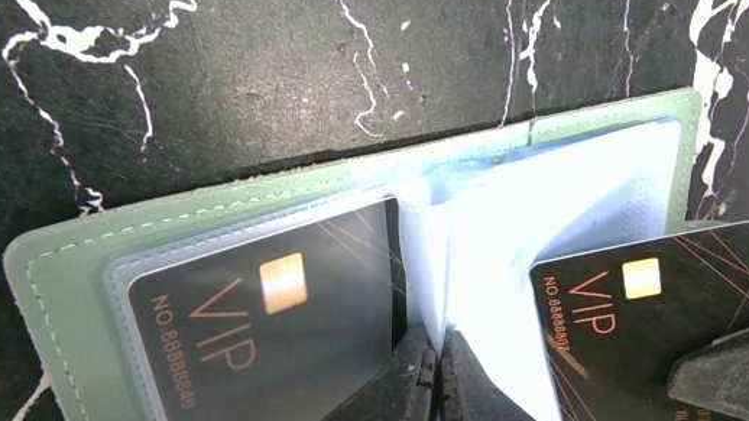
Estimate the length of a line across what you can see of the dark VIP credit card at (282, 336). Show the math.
Real size ≈ 5.2 cm
Edges: (153, 375), (404, 301)
Size in pixels = √((404 - 153)² + (375 - 301)²) = 262 px
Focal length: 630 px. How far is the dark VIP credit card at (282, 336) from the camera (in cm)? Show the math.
Depth = focal length · real size / size in pixels = 630 · 5.2 / 262 = 12.5 cm
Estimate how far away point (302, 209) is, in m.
0.119
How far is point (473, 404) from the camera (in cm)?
9.5
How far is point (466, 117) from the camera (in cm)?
13.2
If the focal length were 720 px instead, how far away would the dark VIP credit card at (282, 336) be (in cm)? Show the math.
Depth = focal length · real size / size in pixels = 720 · 5.2 / 262 = 14.3 cm
